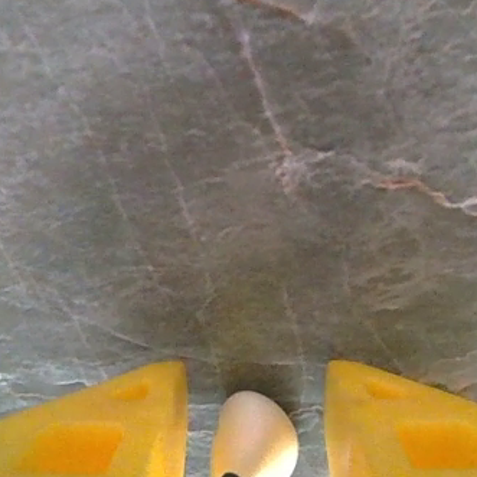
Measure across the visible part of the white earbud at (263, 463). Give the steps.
Real size: about 1.4 cm
Endpoints: (211, 449), (293, 471)
Apparent size = sqrt((293 - 211)^2 + (471 - 449)^2) = 85 px
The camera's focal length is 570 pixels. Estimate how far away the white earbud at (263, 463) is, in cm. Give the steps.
Depth = focal length * real size / apparent size = 570 * 1.4 / 85 = 9.4 cm
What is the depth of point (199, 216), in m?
0.08
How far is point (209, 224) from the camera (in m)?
0.08
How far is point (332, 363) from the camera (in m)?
0.09
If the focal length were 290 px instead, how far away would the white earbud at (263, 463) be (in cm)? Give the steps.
Depth = focal length * real size / apparent size = 290 * 1.4 / 85 = 4.8 cm
